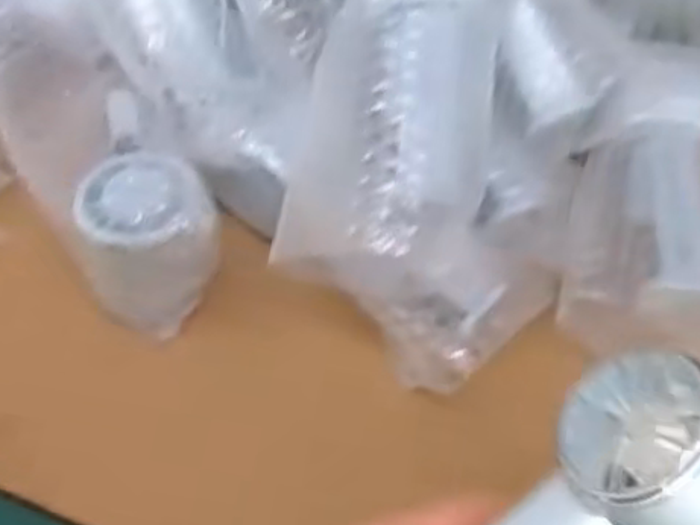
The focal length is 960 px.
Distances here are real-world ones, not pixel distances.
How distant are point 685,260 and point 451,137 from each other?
13.3cm

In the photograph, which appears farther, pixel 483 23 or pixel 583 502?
pixel 483 23

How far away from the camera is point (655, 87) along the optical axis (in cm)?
50.2

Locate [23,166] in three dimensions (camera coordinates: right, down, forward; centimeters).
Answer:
(-15.6, -4.6, 46.1)

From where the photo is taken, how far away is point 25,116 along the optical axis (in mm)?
472

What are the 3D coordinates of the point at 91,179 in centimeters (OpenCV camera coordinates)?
(-11.9, -3.8, 44.4)

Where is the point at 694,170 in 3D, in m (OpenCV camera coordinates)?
(0.180, -0.048, 0.498)

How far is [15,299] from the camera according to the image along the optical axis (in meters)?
0.502

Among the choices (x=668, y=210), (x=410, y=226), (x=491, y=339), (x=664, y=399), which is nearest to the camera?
(x=664, y=399)

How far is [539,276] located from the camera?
466mm

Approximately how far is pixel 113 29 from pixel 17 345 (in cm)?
17.0

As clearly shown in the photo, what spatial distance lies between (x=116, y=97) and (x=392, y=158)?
0.168 meters

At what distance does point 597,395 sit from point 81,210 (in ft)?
0.798

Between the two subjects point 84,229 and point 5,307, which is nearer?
point 84,229

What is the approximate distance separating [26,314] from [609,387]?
0.317 meters

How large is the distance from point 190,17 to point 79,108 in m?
0.072

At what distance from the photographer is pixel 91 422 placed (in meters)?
0.509

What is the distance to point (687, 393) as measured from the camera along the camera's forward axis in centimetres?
30.1

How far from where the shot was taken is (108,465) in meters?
0.506

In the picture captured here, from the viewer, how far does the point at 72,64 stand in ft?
1.628

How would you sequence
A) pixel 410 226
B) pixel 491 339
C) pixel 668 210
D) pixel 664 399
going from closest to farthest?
pixel 664 399 < pixel 410 226 < pixel 491 339 < pixel 668 210

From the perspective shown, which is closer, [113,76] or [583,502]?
[583,502]

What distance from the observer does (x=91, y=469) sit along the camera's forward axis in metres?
0.498
